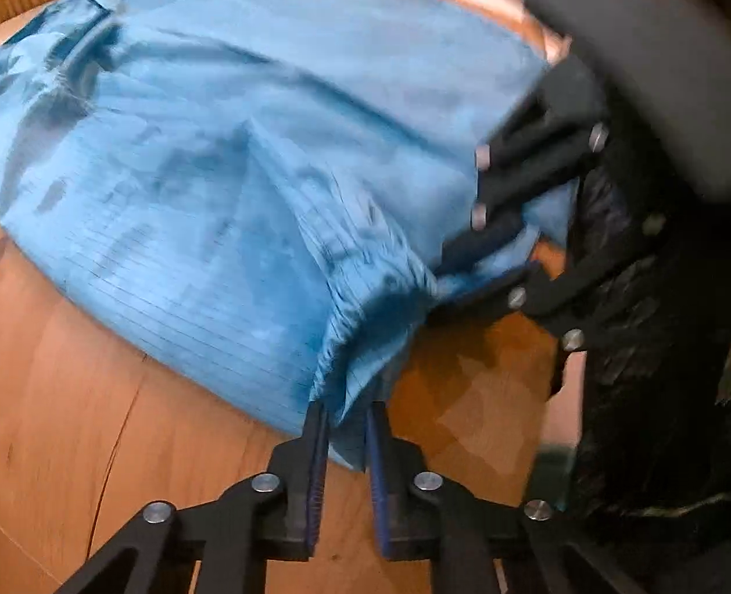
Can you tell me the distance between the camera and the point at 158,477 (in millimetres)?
130

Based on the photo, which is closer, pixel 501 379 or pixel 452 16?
pixel 501 379

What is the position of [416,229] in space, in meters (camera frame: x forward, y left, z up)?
(0.179, -0.026, 0.034)

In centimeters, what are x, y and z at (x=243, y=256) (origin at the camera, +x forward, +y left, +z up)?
(16.0, 5.6, 1.9)

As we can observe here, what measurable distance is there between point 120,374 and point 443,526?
157 millimetres

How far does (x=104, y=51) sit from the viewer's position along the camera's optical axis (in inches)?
8.13

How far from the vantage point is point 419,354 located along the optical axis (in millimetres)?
166

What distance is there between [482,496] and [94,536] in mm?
200

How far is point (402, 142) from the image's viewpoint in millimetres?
200

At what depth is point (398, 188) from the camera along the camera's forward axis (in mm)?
185

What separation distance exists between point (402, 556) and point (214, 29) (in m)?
0.35

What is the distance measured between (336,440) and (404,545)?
0.07m

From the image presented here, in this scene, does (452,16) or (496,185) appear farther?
(452,16)

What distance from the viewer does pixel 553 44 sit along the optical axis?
1.010 feet

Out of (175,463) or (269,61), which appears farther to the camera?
(269,61)

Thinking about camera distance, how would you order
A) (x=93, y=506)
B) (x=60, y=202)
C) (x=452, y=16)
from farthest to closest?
(x=452, y=16) → (x=60, y=202) → (x=93, y=506)

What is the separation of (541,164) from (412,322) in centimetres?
8.3

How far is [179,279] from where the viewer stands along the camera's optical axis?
15.2 centimetres

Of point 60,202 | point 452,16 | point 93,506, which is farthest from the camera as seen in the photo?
point 452,16

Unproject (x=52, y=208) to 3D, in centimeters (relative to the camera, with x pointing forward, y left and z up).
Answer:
(16.1, 20.1, 6.1)

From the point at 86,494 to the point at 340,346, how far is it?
0.509 ft

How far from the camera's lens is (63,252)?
152 millimetres

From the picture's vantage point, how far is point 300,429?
5.51 inches
